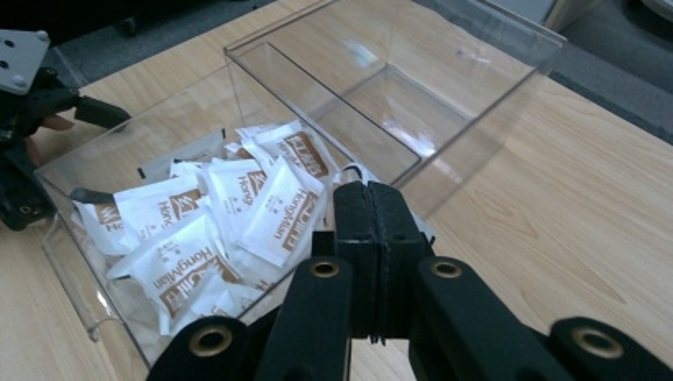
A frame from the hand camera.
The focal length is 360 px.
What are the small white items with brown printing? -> Paper sachets
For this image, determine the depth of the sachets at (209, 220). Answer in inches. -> I'd say 8.2 in.
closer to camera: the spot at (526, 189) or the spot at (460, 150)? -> The spot at (460, 150) is nearer.
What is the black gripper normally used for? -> It is used to grasp and move objects.
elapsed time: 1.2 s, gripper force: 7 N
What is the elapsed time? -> 1.2 s
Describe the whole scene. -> A clear plastic container on a light wood-grain table holds a pile of white packets with brown printing. A black gripper reaches in from the bottom of the view, and part of another black device is visible at the left. Grey flooring can be seen beyond the table.
